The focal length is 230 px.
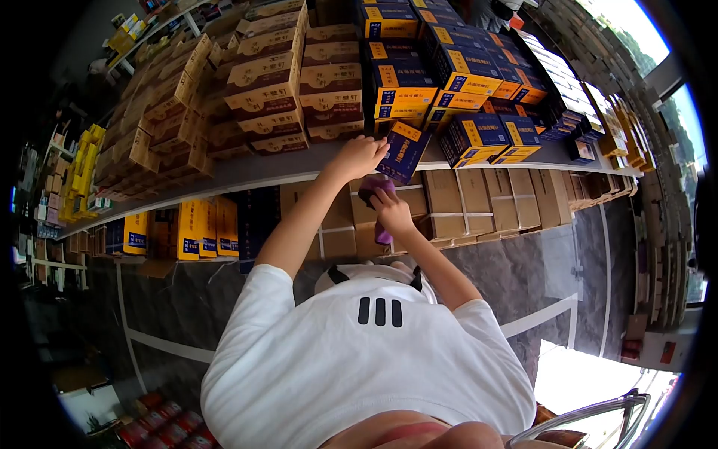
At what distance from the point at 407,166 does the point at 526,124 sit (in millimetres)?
373

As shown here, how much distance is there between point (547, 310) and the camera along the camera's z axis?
5.195ft

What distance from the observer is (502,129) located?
0.452 m

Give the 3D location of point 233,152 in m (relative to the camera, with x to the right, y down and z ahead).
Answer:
(-0.345, -0.189, 0.515)

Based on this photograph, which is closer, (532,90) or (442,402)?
(442,402)

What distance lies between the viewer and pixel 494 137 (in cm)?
44.7

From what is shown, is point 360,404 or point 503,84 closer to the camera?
point 360,404

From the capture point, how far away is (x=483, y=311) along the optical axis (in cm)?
36.1

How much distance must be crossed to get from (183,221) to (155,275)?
42.0 cm

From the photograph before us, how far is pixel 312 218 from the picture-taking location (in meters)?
0.405

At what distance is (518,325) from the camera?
5.136ft

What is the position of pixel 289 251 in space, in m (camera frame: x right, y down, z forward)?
(-0.131, 0.049, 0.390)

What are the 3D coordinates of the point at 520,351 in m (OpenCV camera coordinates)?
(1.471, 1.192, 1.525)

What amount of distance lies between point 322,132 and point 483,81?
15.04 inches

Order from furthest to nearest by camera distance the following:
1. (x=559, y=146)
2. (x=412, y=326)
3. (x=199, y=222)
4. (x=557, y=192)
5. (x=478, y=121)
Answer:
(x=199, y=222)
(x=557, y=192)
(x=559, y=146)
(x=478, y=121)
(x=412, y=326)

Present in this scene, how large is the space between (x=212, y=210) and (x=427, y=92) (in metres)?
1.285

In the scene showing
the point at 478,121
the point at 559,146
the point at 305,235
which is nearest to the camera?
the point at 305,235

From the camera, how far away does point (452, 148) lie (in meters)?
0.512

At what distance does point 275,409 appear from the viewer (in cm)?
15.2

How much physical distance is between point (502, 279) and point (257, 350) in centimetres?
183.8

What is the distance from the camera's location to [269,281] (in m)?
0.335

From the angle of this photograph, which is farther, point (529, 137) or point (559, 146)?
point (559, 146)

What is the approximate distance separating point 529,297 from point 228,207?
2.533m
